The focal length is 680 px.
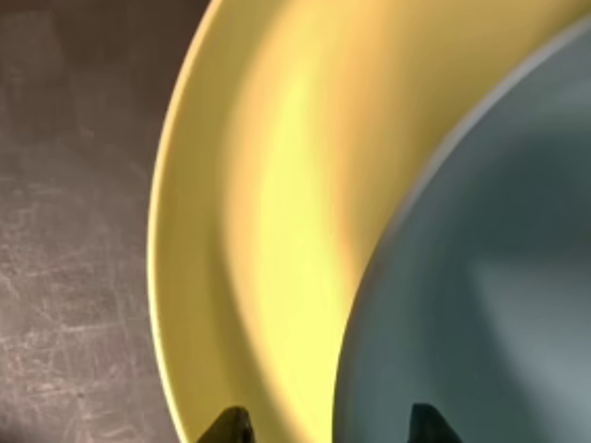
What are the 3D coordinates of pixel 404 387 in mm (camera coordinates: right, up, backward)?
(19, -29, -117)

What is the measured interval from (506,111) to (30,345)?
0.106 m

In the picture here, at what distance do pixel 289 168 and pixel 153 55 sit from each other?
0.034 metres

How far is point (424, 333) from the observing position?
4.80 inches

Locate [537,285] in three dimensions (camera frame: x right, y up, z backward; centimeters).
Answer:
(4.6, -1.2, -12.6)

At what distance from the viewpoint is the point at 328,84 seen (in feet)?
0.406

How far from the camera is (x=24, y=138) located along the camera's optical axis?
5.33 inches

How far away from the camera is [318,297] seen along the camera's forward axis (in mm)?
134

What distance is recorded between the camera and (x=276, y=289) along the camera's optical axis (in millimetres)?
133

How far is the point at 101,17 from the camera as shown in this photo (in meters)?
0.130

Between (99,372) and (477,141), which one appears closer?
(477,141)

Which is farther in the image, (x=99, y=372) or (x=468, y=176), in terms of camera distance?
(x=99, y=372)

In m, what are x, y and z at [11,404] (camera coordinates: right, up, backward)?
(-0.060, -0.039, -0.146)

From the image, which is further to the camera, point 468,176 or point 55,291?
point 55,291

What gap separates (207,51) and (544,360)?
0.276 ft

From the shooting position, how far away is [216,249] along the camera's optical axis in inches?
5.02

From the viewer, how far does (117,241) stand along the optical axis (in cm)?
13.8

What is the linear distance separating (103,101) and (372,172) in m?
0.054

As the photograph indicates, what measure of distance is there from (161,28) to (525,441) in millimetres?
106

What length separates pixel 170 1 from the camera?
5.09 inches

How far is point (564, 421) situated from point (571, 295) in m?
0.025
